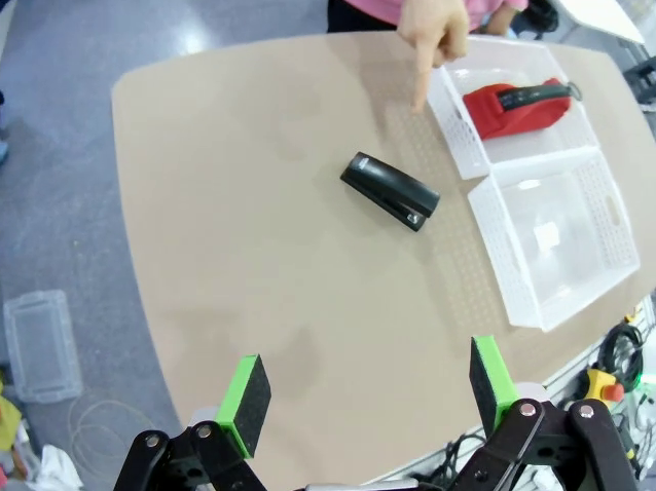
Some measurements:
[INFO] distance from the spot at x=487, y=216 to the stapler at x=390, y=190 (metres): 0.146
[INFO] deeper of the spot at x=269, y=435 and the spot at x=487, y=216: spot at x=487, y=216
[INFO] the stapler at x=390, y=190 depth value (metres): 0.422
